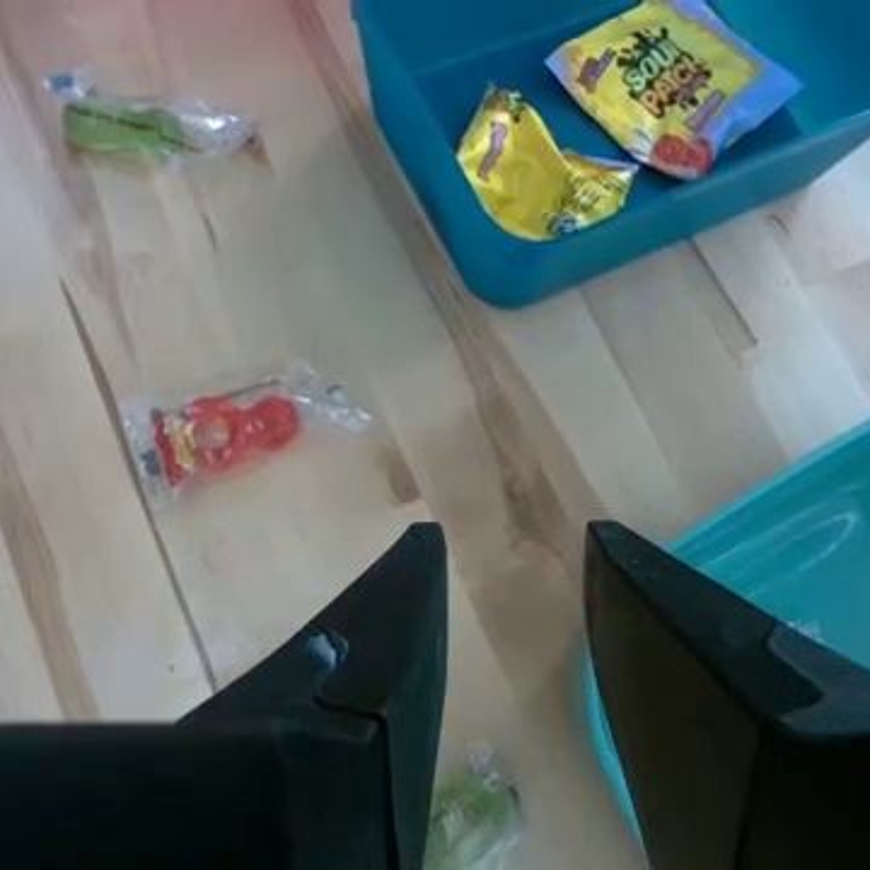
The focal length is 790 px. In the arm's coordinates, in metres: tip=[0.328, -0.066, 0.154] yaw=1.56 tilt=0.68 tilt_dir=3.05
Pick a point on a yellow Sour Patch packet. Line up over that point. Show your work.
Yellow Sour Patch packet: pixel (547, 189)
Going straight down, the gripper lands at: (460, 638)
Offset right in the picture ≈ 0.029 m
Offset up in the picture ≈ 0.161 m
Picture right, in the arm's axes = (cos(yaw), sin(yaw)) = (cos(1.56), sin(1.56)) = (0.011, 1.000)
Picture up, in the arm's axes = (-sin(yaw), cos(yaw)) = (-1.000, 0.011)
Move = offset right × picture right + offset up × picture up = 0.029 × (0.011, 1.000) + 0.161 × (-1.000, 0.011) = (-0.161, 0.031) m
New position = tip + move = (0.328, -0.066) + (-0.161, 0.031) = (0.167, -0.035) m
Length of the move = √((-0.161)² + 0.031²) = 0.164 m
Lined up to begin with (within 0.02 m)? 0.164 ≥ 0.02, so no
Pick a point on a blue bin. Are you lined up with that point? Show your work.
Blue bin: pixel (863, 49)
Going straight down, the gripper lands at: (460, 638)
Offset right in the picture ≈ 0.149 m
Offset up in the picture ≈ 0.216 m
Picture right, in the arm's axes = (cos(yaw), sin(yaw)) = (cos(1.56), sin(1.56)) = (0.011, 1.000)
Picture up, in the arm's axes = (-sin(yaw), cos(yaw)) = (-1.000, 0.011)
Move = offset right × picture right + offset up × picture up = 0.149 × (0.011, 1.000) + 0.216 × (-1.000, 0.011) = (-0.214, 0.151) m
New position = tip + move = (0.328, -0.066) + (-0.214, 0.151) = (0.114, 0.085) m
Length of the move = √((-0.214)² + 0.151²) = 0.262 m
Lined up (within 0.02 m)? 0.262 ≥ 0.02, so no
